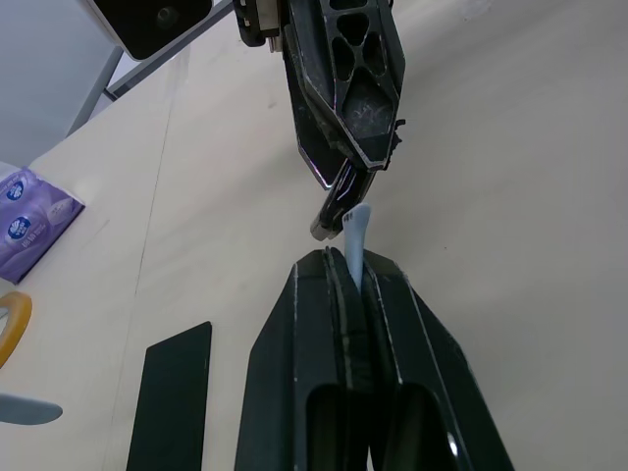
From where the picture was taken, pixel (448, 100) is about 233 mm away.
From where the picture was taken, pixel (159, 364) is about 240 mm away.
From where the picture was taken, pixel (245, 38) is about 140 mm away.
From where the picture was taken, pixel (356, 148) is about 91 mm away.
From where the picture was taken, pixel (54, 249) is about 442 mm away.
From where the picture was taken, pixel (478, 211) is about 179 mm away.
